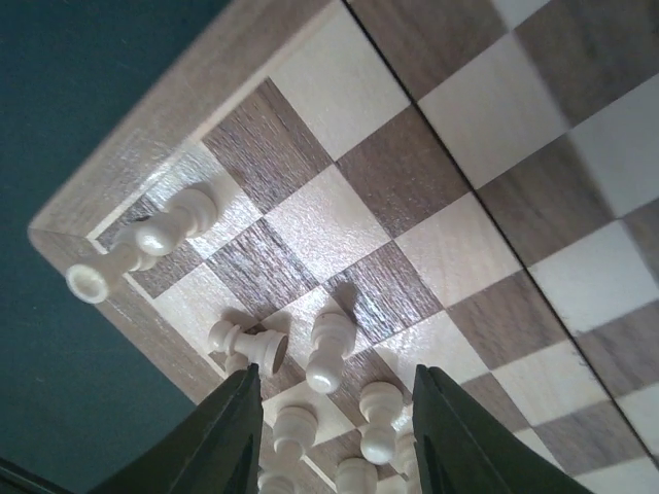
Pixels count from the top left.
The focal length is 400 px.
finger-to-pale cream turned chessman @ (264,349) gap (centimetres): 5.0
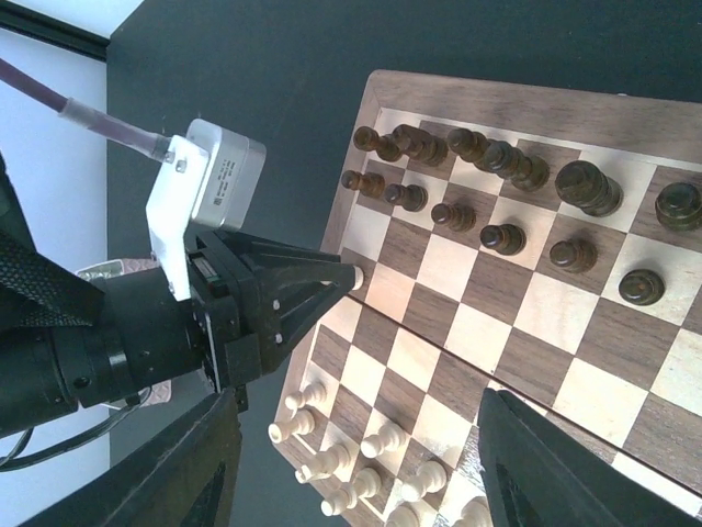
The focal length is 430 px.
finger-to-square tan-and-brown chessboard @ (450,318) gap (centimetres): 15.1
